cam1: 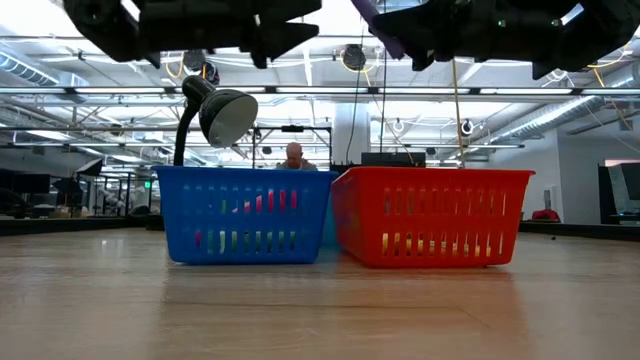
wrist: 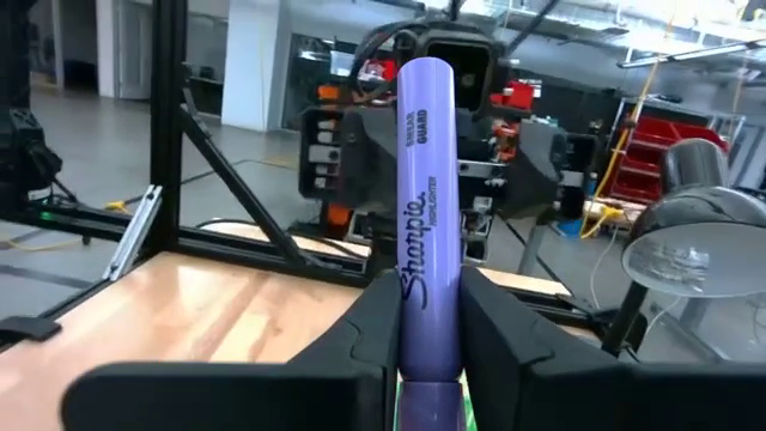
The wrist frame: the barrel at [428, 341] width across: 1.6 cm
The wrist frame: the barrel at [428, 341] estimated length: 8.7 cm
